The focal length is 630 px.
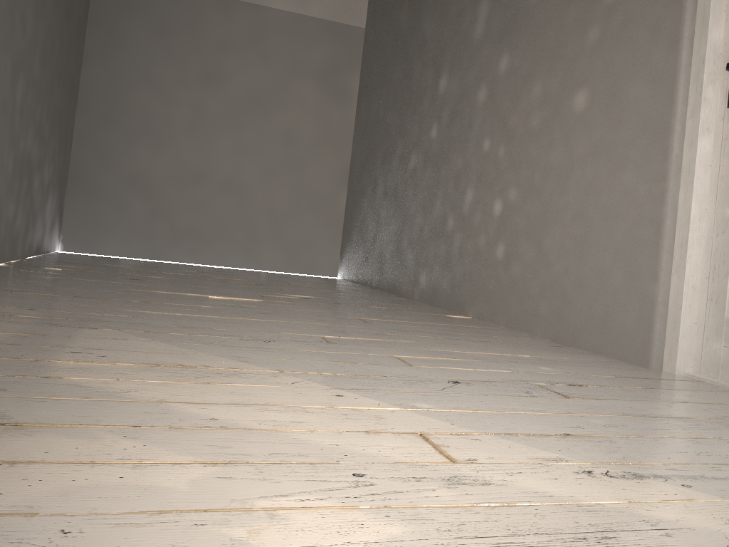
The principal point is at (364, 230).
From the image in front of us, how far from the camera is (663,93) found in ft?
7.85

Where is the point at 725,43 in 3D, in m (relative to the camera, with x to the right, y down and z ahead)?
(1.31, -0.68, 2.29)

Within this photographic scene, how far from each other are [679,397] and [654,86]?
48.7 inches

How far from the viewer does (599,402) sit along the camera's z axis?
1607 mm

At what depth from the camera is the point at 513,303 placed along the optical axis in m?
3.23

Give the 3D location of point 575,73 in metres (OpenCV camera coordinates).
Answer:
(0.99, -0.74, 2.95)

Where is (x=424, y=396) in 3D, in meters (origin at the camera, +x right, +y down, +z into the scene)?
(0.14, 0.38, 1.46)

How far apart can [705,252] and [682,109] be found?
0.53 meters

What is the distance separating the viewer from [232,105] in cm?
619

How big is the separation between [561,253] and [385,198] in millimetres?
2575

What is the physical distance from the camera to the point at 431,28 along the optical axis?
15.7 feet

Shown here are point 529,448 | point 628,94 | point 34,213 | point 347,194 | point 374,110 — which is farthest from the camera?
point 347,194

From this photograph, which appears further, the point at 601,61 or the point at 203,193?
the point at 203,193

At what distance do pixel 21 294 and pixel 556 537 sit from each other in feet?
7.63

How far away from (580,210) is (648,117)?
510 mm

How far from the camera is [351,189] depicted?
6372mm

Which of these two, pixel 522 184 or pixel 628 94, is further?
pixel 522 184

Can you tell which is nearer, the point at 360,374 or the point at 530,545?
the point at 530,545

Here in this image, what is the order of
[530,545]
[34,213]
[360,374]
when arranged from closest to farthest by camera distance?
[530,545] < [360,374] < [34,213]

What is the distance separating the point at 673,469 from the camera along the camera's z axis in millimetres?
1100

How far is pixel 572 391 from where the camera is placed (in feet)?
5.64

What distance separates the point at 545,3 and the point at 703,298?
1.77 m

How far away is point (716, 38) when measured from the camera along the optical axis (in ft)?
7.51
